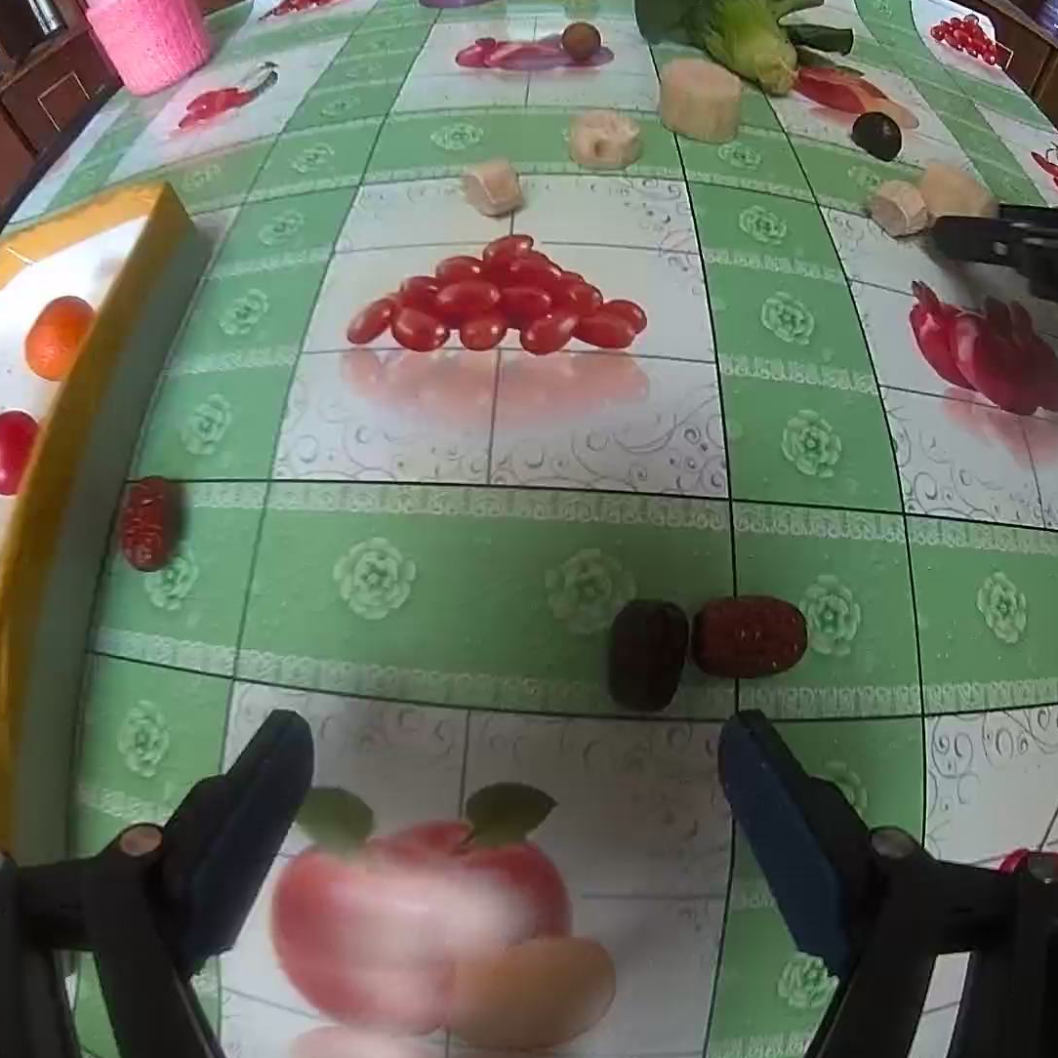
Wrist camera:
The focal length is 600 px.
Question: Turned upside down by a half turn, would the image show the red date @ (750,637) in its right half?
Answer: no

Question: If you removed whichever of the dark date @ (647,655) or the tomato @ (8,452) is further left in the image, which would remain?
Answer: the dark date

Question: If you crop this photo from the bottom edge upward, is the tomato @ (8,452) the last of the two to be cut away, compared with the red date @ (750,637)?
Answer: yes

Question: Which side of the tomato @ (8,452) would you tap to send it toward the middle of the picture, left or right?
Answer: left

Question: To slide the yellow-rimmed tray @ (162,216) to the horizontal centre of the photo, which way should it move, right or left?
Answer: right

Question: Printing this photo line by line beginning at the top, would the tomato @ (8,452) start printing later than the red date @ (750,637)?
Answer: no

